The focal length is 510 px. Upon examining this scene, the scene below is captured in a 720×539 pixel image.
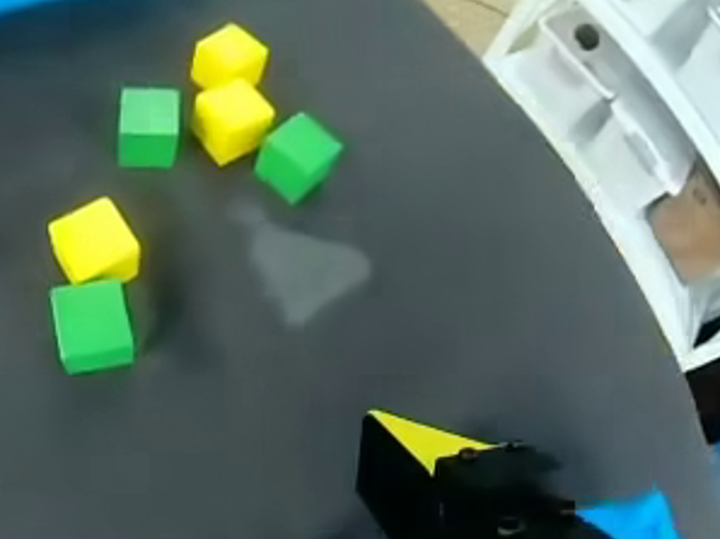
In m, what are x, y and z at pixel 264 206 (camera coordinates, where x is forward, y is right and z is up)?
(0.253, -0.048, 0.032)

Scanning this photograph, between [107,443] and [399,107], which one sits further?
[399,107]

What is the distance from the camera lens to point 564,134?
141.2 centimetres

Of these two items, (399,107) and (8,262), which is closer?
(8,262)

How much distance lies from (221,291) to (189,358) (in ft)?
0.116

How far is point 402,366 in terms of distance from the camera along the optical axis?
249 millimetres

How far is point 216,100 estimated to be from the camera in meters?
0.240

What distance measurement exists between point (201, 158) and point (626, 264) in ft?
1.032

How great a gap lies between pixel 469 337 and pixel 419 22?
252 millimetres

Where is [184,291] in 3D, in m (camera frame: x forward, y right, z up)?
(0.219, -0.078, -0.010)

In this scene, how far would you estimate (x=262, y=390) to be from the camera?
21.6cm

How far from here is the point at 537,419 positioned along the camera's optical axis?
0.270 m

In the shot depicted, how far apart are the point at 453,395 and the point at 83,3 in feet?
1.072

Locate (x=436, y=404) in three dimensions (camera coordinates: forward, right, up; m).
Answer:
(0.248, 0.040, -0.066)

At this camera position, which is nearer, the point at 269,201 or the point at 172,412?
the point at 172,412

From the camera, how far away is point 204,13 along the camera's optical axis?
0.296 m

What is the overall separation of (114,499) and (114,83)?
0.716 ft

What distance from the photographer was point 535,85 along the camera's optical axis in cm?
142.3

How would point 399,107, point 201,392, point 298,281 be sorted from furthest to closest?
point 399,107 > point 298,281 > point 201,392

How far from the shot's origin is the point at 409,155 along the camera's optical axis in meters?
0.307

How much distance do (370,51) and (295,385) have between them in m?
0.235

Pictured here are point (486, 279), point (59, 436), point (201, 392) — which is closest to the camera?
point (59, 436)

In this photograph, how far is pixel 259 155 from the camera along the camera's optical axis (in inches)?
10.41
